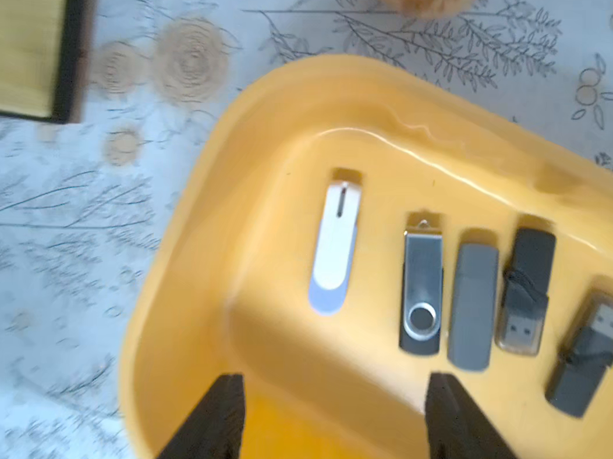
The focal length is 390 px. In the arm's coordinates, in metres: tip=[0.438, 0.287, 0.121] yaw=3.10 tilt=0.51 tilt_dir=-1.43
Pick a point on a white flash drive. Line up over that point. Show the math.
White flash drive: pixel (342, 198)
Where the gripper would land: (356, 295)
Error right in the picture ≈ -0.007 m
Error up in the picture ≈ 0.043 m
Picture right, in the arm's axes = (cos(yaw), sin(yaw)) = (cos(3.10), sin(3.10)) = (-0.999, 0.042)
Picture up, in the arm's axes = (-sin(yaw), cos(yaw)) = (-0.042, -0.999)
Move = error right × picture right + error up × picture up = -0.007 × (-0.999, 0.042) + 0.043 × (-0.042, -0.999) = (0.005, -0.043) m
Target = tip + move = (0.438, 0.287) + (0.005, -0.043) = (0.443, 0.244) m
Length of the move = √(0.005² + (-0.043)²) = 0.043 m
Lined up to begin with (within 0.02 m)? 0.043 ≥ 0.02, so no
